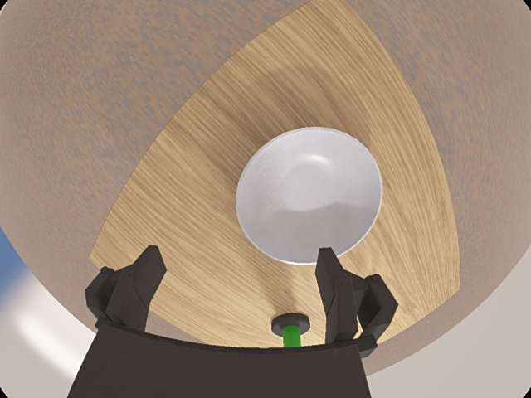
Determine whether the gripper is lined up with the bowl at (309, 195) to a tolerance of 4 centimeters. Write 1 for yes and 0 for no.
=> 0
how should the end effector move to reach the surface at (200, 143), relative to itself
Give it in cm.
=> 7.0 to the left, 3.6 up and 17.7 forward
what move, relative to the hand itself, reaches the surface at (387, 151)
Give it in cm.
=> 18.9 to the right, 3.3 up and 17.4 forward
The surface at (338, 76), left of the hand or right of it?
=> right
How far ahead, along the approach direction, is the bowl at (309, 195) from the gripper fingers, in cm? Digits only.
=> 17.0
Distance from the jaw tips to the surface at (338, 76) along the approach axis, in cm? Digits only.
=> 17.6
